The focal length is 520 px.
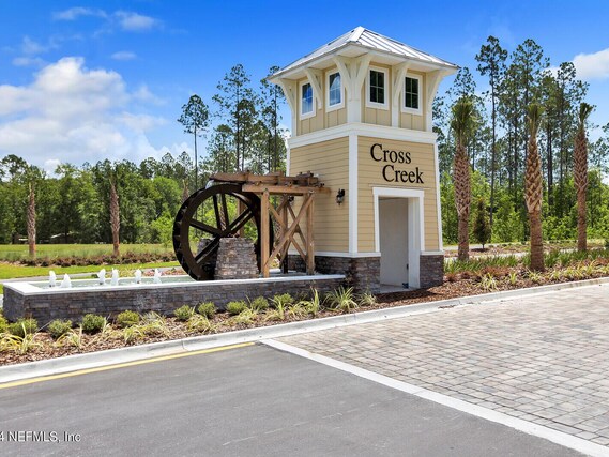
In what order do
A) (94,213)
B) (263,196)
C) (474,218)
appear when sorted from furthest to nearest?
(94,213) > (474,218) > (263,196)

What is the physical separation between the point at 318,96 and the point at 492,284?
739cm

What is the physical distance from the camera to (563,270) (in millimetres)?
18154

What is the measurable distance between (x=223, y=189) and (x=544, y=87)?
43362mm

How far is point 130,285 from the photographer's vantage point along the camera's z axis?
11027mm

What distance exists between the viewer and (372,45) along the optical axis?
541 inches

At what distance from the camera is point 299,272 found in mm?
15205

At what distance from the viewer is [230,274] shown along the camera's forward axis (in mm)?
12505

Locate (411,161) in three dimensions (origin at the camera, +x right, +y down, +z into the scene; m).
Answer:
(3.04, -1.91, 14.81)

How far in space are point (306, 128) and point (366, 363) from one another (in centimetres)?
932

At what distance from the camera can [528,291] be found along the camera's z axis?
1493 cm

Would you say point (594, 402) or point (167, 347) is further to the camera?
point (167, 347)

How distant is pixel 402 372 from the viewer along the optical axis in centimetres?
712

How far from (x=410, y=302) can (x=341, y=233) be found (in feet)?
8.33

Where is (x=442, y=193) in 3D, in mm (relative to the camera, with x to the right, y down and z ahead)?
(12528, -3206, 47380)

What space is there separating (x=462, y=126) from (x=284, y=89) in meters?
10.3

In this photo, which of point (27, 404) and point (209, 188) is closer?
point (27, 404)

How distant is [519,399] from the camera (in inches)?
234

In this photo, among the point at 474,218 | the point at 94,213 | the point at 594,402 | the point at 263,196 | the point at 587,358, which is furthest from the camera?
the point at 94,213

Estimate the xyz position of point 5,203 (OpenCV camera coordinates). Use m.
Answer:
(-39.41, -3.25, 69.35)

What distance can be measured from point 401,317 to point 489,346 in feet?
10.2

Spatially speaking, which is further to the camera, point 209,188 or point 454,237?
point 454,237

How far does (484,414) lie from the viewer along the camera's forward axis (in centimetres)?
550
